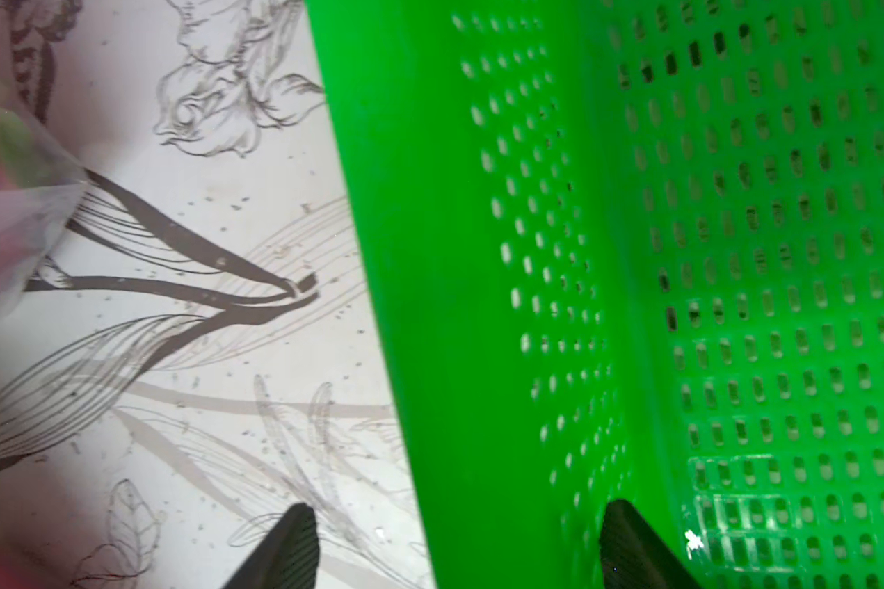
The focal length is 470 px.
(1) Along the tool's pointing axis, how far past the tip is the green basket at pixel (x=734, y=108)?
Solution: around 7.6 centimetres
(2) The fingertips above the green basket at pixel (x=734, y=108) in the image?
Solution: no
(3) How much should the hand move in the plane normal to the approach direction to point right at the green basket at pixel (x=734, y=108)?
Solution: 7.8 centimetres to the right, 6.5 centimetres up
